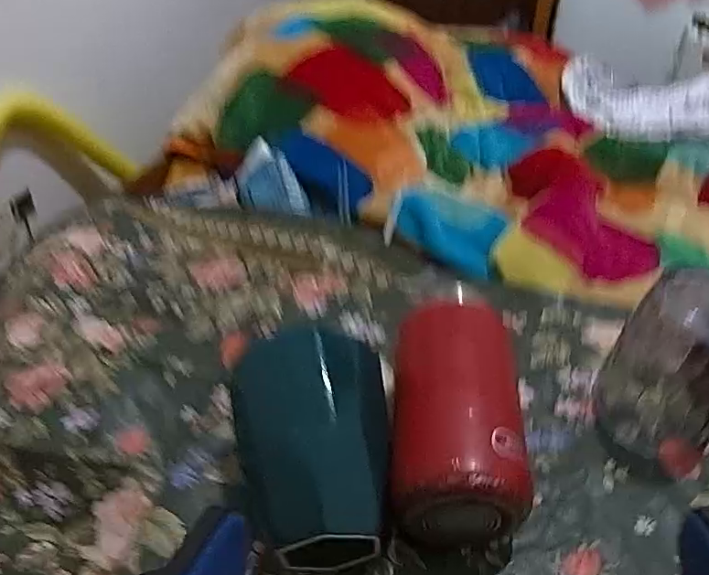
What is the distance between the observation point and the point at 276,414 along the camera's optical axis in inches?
8.58

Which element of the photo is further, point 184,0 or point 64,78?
point 184,0

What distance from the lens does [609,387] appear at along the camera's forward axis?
0.879 feet

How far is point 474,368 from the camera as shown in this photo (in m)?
0.242

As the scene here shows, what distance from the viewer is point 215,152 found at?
0.767 metres

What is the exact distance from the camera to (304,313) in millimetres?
359

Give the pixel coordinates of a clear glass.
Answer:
(660, 373)

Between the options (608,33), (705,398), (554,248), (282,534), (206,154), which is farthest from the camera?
(608,33)

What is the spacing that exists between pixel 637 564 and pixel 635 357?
0.101m

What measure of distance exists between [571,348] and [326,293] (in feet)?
0.529

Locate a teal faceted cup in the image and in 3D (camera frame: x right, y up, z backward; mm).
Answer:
(309, 446), at (-18, -60, -208)

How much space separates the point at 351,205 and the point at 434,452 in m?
0.405

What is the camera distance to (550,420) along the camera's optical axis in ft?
0.914

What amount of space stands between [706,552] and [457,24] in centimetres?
284.5

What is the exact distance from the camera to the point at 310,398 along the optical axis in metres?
0.221

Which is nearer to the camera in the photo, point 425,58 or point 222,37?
point 425,58

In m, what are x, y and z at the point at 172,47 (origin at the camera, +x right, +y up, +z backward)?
(-0.583, 0.742, -1.563)

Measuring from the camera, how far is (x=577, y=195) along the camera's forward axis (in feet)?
1.913

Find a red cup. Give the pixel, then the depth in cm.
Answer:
(458, 432), 21.4 cm

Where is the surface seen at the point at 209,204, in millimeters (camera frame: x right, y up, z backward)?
(-171, 99, -644)
